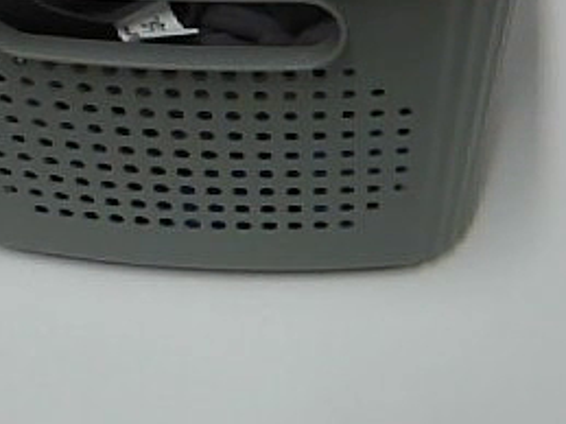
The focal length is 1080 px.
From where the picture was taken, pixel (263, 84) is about thirty-seven centimetres away.
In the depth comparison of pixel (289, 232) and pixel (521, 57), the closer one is pixel (289, 232).
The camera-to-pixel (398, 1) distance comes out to thirty-four centimetres.
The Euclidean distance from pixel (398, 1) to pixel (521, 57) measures twenty-three centimetres.
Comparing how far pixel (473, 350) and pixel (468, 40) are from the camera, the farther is pixel (473, 350).
